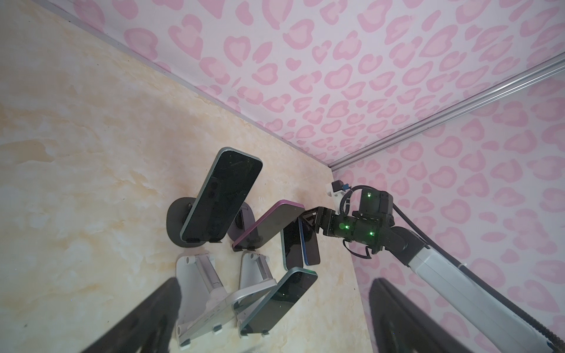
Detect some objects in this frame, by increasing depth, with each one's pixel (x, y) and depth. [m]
smartphone: [223, 312]; 0.224 m
smartphone: [233, 173]; 0.267 m
smartphone: [268, 311]; 0.327 m
black phone stand: [177, 213]; 0.338 m
smartphone: [283, 212]; 0.342 m
white phone stand: [255, 269]; 0.404 m
black phone stand: [244, 218]; 0.420 m
smartphone: [291, 241]; 0.519 m

